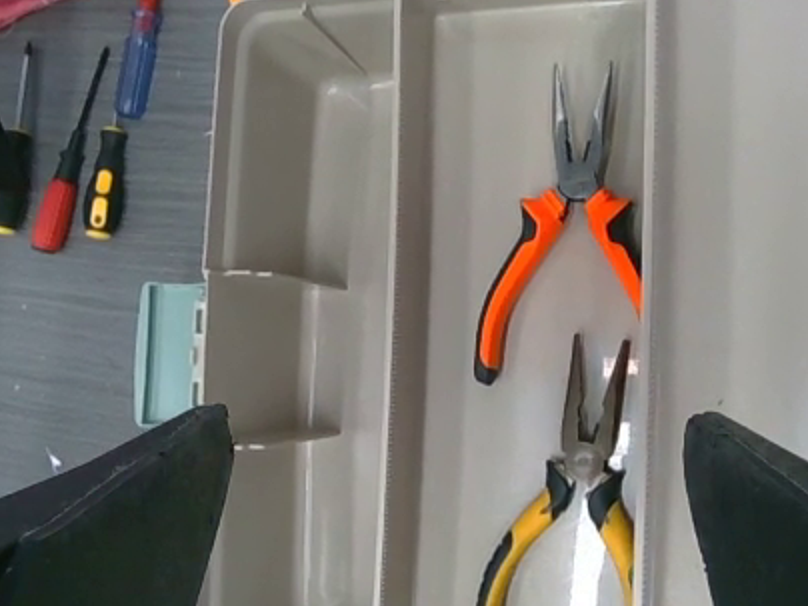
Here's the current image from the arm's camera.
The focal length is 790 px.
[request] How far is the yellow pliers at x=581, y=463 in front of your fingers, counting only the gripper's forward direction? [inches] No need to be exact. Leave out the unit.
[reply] 4
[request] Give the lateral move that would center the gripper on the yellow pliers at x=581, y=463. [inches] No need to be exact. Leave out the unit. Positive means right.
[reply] +2
